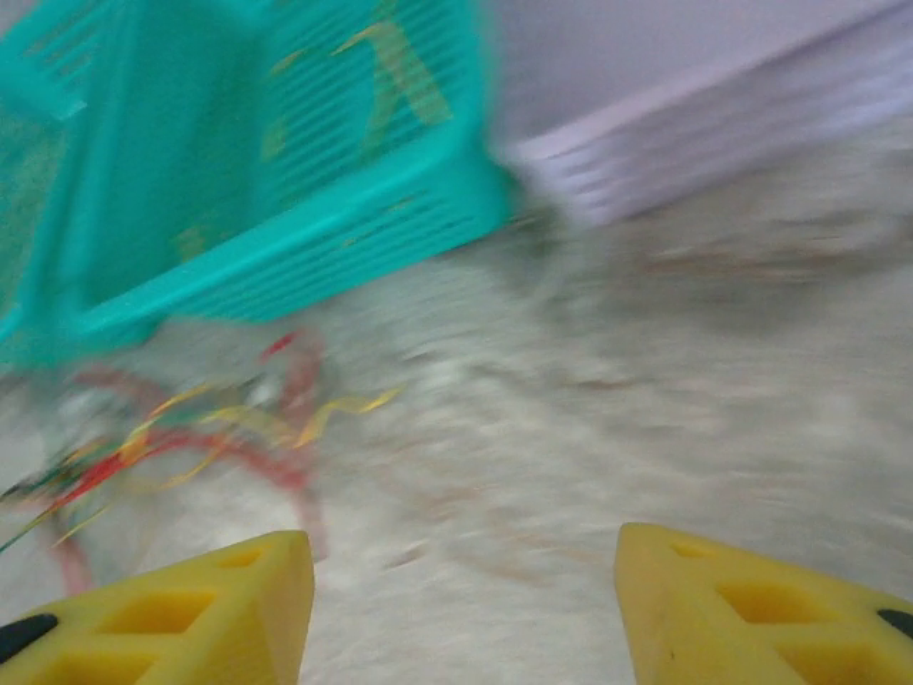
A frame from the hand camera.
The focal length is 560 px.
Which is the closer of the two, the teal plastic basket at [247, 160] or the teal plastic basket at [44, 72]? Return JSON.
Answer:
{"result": "teal plastic basket at [247, 160]"}
